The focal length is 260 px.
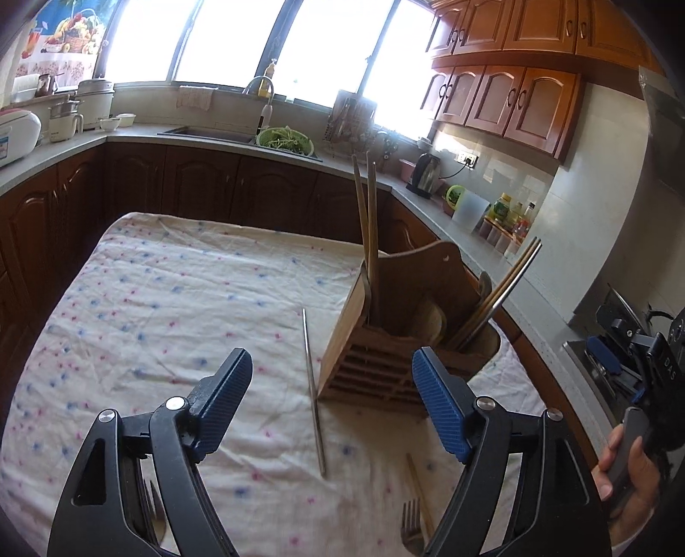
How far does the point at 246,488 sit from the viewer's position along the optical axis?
161 millimetres

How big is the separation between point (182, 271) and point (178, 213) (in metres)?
0.934

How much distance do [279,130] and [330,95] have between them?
0.572 metres

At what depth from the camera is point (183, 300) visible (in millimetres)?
305

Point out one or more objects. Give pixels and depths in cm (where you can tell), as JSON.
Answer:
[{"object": "fork", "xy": [413, 521]}, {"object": "wooden utensil holder", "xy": [403, 324], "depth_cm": 26.6}, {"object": "cloth-covered worktop", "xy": [171, 300], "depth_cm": 29.7}, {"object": "metal chopstick", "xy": [314, 390], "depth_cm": 26.7}]

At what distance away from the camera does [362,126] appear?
4.388ft

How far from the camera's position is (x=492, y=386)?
0.352 metres

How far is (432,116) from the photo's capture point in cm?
133.2

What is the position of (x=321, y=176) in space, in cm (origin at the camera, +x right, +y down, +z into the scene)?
(-3.5, -46.8, 111.9)

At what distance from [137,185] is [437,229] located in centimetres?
130.7

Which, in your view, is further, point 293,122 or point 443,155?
point 443,155

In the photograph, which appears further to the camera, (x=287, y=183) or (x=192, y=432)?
(x=287, y=183)

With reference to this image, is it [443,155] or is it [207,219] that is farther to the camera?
[443,155]

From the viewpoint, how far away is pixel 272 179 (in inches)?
42.73

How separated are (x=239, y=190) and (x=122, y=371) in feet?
3.405

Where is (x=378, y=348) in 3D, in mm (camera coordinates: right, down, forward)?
(41, 55, 213)

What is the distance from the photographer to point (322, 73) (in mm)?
1372

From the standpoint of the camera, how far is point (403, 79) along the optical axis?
4.801 ft
